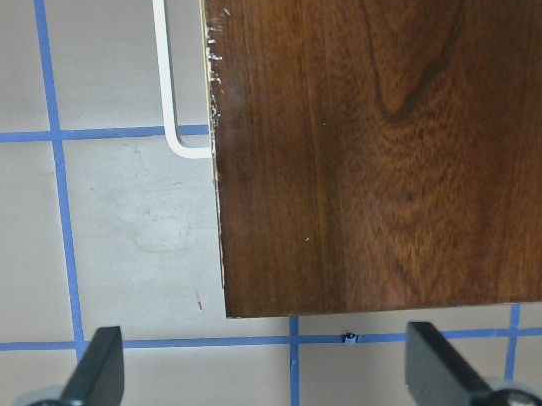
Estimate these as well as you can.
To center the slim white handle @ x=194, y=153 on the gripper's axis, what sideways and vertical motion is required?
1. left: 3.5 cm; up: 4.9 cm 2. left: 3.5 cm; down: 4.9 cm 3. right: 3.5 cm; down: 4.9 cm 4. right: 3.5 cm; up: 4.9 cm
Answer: 1.
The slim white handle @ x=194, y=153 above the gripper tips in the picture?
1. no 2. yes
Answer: 2.
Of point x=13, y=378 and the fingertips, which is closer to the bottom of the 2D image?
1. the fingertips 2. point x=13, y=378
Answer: 2.
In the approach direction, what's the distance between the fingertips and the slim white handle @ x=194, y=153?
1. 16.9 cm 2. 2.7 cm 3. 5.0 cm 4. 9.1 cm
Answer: 1.
